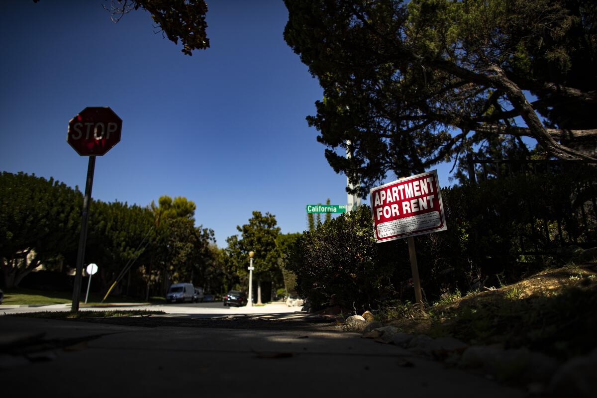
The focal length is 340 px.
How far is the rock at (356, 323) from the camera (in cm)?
515.2
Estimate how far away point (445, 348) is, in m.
2.93
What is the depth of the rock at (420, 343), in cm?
331.8
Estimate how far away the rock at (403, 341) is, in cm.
363.9
